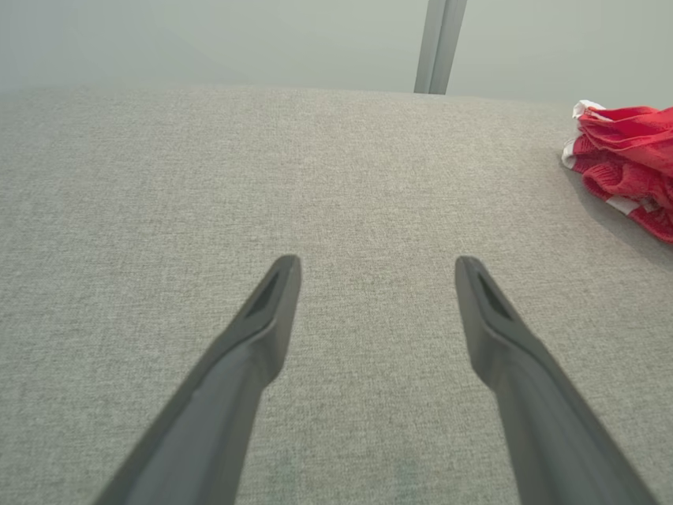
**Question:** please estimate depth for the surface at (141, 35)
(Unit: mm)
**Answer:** 611

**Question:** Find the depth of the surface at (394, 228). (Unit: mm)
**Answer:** 241

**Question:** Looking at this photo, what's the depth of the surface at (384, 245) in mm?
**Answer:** 230

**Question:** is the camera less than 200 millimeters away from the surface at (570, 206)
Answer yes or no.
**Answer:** No.

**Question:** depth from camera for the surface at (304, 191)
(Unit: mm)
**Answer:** 264

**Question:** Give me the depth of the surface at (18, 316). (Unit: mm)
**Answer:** 185

